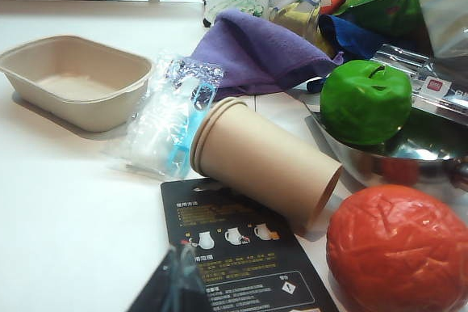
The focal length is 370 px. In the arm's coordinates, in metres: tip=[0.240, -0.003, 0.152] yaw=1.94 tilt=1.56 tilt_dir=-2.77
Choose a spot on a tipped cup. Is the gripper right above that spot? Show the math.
Tipped cup: pixel (271, 162)
Where the gripper would land: below the picture
Offset right in the picture ~ 0.048 m
Offset up in the picture ~ 0.147 m
Picture right, in the arm's axes = (cos(yaw), sin(yaw)) = (cos(1.94), sin(1.94)) = (-0.361, 0.933)
Picture up, in the arm's axes = (-sin(yaw), cos(yaw)) = (-0.933, -0.361)
Move = offset right * picture right + offset up * picture up = 0.048 * (-0.361, 0.933) + 0.147 * (-0.933, -0.361) = (-0.154, -0.008) m
Target = tip + move = (0.240, -0.003) + (-0.154, -0.008) = (0.086, -0.011) m
Distance to move = sqrt((-0.154)**2 + (-0.008)**2) = 0.154 m
Lined up (within 0.02 m)? 0.154 >= 0.02, so no
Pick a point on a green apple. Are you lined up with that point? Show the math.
Green apple: pixel (364, 99)
Where the gripper would land: below the picture
Offset right in the picture ~ 0.137 m
Offset up in the picture ~ 0.224 m
Picture right, in the arm's axes = (cos(yaw), sin(yaw)) = (cos(1.94), sin(1.94)) = (-0.361, 0.933)
Picture up, in the arm's axes = (-sin(yaw), cos(yaw)) = (-0.933, -0.361)
Move = offset right * picture right + offset up * picture up = 0.137 * (-0.361, 0.933) + 0.224 * (-0.933, -0.361) = (-0.258, 0.047) m
Target = tip + move = (0.240, -0.003) + (-0.258, 0.047) = (-0.018, 0.044) m
Distance to move = sqrt((-0.258)**2 + 0.047**2) = 0.262 m
Lined up (within 0.02 m)? 0.262 >= 0.02, so no
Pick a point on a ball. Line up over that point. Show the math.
Ball: pixel (399, 246)
Where the gripper would land: below the picture
Offset right in the picture ~ 0.102 m
Offset up in the picture ~ 0.067 m
Picture right, in the arm's axes = (cos(yaw), sin(yaw)) = (cos(1.94), sin(1.94)) = (-0.361, 0.933)
Picture up, in the arm's axes = (-sin(yaw), cos(yaw)) = (-0.933, -0.361)
Move = offset right * picture right + offset up * picture up = 0.102 * (-0.361, 0.933) + 0.067 * (-0.933, -0.361) = (-0.099, 0.071) m
Target = tip + move = (0.240, -0.003) + (-0.099, 0.071) = (0.141, 0.068) m
Distance to move = sqrt((-0.099)**2 + 0.071**2) = 0.122 m
Lined up before moving (within 0.02 m)? 0.122 >= 0.02, so no
